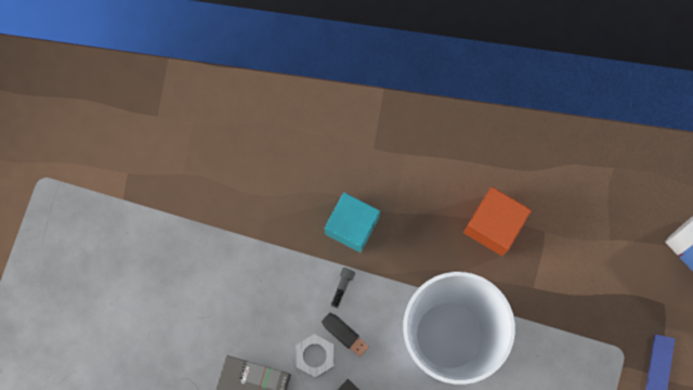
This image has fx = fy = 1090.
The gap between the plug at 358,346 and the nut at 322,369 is 6 mm.
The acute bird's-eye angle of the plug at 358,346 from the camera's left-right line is 42°.
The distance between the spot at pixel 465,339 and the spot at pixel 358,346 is 92 mm.
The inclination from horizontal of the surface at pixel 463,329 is 0°.
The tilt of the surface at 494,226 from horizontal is 0°.
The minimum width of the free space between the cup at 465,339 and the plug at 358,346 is 38 mm.
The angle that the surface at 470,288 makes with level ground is 81°.
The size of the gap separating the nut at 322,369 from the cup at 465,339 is 67 mm.
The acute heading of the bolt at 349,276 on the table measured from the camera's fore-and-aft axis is 22°.
